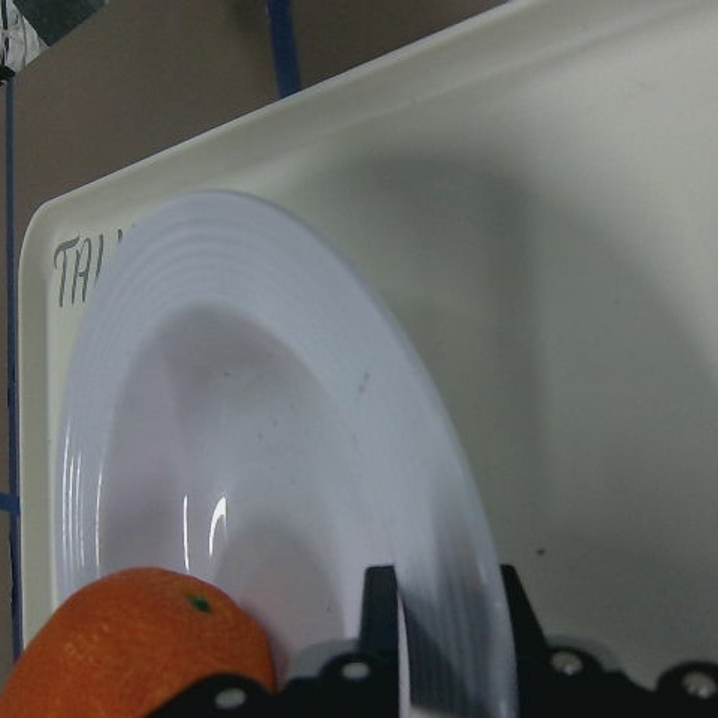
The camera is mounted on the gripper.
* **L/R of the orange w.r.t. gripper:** Left.
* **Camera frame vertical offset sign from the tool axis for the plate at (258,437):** Up.
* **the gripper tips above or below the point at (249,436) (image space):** Below.
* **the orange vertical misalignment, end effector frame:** 0.4 inches down.
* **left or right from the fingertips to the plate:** Left.
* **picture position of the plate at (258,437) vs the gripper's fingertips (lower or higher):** Higher.
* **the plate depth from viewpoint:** 8.4 inches.
